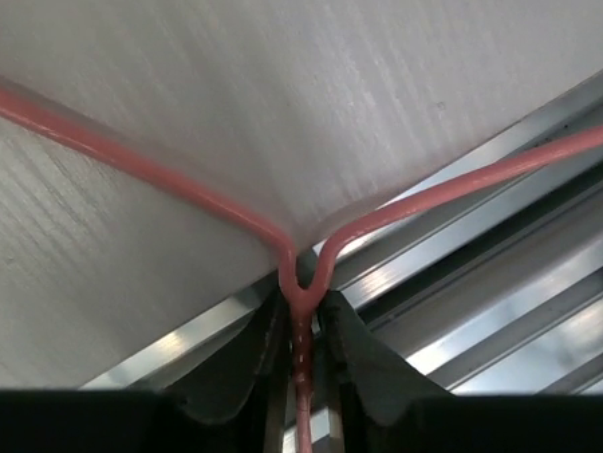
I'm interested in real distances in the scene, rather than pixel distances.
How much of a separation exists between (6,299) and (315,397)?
80mm

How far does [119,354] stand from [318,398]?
0.178ft

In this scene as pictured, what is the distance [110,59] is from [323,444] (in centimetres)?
11.5

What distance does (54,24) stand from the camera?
98mm

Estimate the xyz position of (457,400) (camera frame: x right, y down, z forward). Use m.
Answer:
(0.010, 0.012, 0.034)

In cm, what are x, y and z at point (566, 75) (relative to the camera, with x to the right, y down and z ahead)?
(6.3, -3.6, 12.2)

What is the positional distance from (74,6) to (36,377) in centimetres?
8.2

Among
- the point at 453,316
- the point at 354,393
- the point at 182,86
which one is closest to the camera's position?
the point at 354,393

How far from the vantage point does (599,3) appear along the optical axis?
0.118 meters

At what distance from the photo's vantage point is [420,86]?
0.381ft

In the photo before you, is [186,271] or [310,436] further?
[310,436]

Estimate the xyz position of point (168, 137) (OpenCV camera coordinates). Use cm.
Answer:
(-2.8, -1.8, 10.9)

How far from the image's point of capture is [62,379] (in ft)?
0.406

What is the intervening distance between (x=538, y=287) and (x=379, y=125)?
67 millimetres

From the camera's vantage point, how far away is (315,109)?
113mm

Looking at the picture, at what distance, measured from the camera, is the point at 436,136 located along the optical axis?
121 millimetres

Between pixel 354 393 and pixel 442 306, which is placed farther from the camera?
pixel 442 306

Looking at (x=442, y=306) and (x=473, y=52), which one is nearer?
(x=473, y=52)

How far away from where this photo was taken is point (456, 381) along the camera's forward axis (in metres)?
0.148

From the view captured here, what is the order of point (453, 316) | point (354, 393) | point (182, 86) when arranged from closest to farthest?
point (354, 393) → point (182, 86) → point (453, 316)

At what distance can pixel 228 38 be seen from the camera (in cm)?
10.5

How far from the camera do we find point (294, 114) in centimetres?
11.3

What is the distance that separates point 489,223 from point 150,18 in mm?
100
